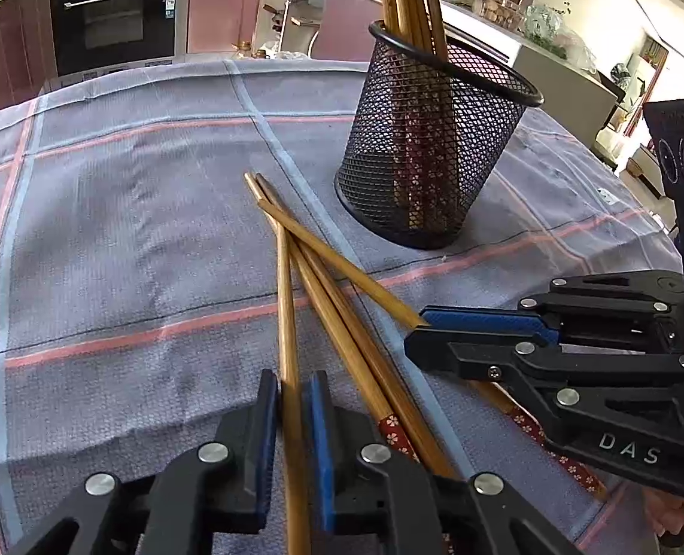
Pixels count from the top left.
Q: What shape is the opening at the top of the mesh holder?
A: The opening at the top is round.
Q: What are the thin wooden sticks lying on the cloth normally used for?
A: They look like chopsticks, which are normally used for picking up and eating food.
Q: Figure out whether the oven at (116,17) or the point at (74,154) is nearer the camera.
A: point at (74,154)
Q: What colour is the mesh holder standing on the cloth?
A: Black
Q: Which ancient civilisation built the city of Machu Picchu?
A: Machu Picchu was built by the Inca.
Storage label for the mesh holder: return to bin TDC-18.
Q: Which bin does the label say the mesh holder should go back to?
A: The label says it should go back to bin TDC-18.
Q: Check if the point at (240,217) is closer to camera than the point at (301,398). Reply YES or NO.
A: NO
Q: Estimate the camera's range to the point at (145,328). (Unit: cm) Digits only.
A: 12.6
Q: is the camera less than 20 cm away from the point at (251,63)
Reply YES or NO.
A: NO
